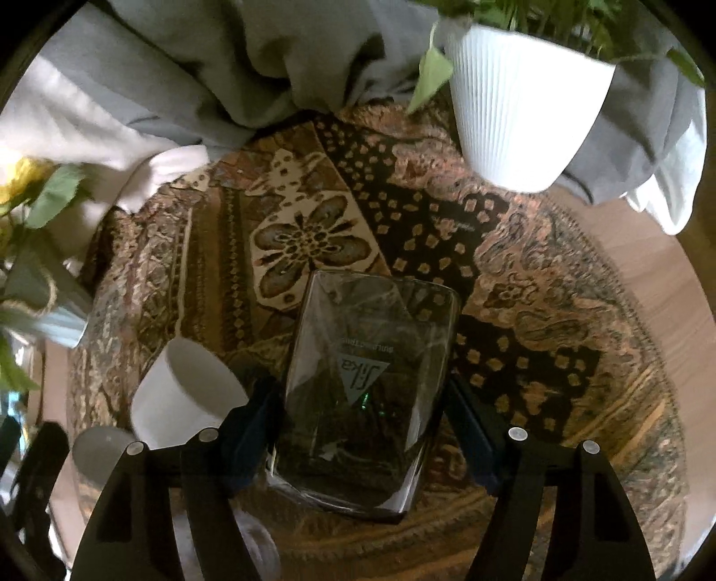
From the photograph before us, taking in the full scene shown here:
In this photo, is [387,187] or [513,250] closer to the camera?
[513,250]

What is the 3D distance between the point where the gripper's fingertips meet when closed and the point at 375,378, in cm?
4.0

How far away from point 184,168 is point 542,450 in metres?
0.416

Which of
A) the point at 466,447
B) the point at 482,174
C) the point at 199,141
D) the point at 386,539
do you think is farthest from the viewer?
the point at 199,141

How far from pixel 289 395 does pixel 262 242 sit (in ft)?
0.580

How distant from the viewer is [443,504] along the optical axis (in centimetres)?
12.5

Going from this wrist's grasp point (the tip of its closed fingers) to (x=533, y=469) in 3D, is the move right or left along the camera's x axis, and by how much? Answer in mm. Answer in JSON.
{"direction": "right", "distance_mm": 45}

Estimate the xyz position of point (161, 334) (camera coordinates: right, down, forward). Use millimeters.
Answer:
(-190, 27, 211)

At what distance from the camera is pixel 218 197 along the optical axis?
0.277 m

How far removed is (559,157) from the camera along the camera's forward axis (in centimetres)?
16.4

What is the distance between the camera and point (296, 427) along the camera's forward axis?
89 mm

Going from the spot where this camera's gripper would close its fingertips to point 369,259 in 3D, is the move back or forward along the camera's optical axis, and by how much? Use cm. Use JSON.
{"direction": "forward", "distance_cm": 7.4}

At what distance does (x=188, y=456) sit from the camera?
0.188 feet

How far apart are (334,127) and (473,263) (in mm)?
236

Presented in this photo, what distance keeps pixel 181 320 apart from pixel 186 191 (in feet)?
0.605

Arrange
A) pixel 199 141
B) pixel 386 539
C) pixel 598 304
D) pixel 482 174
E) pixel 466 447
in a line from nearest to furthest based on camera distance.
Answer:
pixel 466 447
pixel 386 539
pixel 598 304
pixel 482 174
pixel 199 141

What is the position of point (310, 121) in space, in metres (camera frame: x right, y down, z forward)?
(-0.060, -0.219, 0.271)

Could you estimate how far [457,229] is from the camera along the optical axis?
0.201 metres

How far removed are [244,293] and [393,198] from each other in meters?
0.150

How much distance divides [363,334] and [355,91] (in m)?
0.271

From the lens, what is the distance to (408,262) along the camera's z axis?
0.645ft

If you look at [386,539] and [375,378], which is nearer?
[375,378]

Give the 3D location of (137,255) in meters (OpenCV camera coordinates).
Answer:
(-0.300, -0.067, 0.275)

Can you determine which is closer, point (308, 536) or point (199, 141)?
point (308, 536)

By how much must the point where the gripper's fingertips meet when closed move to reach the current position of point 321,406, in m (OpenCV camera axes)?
(-0.015, -0.002, -0.039)

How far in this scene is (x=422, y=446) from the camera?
0.083 metres

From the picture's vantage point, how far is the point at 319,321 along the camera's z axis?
0.102 meters
